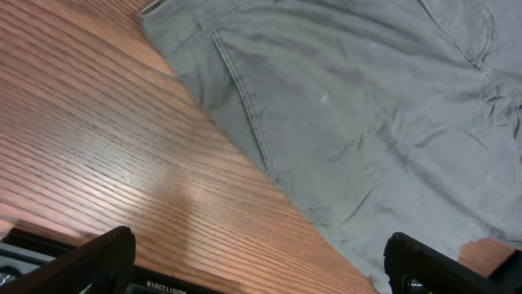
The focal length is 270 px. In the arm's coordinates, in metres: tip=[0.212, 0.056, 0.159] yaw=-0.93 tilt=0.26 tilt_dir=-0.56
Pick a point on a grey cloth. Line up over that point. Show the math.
Grey cloth: pixel (360, 91)
Spot straight below the gripper: (217, 120)
Gap right in the picture ≈ 0.149 m
Gap up in the picture ≈ 0.025 m
Picture right, in the arm's axes = (cos(yaw), sin(yaw)) = (cos(-0.93), sin(-0.93)) = (0.598, -0.802)
Picture up, in the arm's axes = (-sin(yaw), cos(yaw)) = (0.802, 0.598)
Move = gap right × picture right + gap up × picture up = 0.149 × (0.598, -0.802) + 0.025 × (0.802, 0.598) = (0.109, -0.105) m
Target = tip + move = (0.212, 0.056) + (0.109, -0.105) = (0.321, -0.049) m
Length of the move = √(0.109² + (-0.105)²) = 0.151 m
Lined up before moving (within 0.02 m)? 0.151 ≥ 0.02, so no
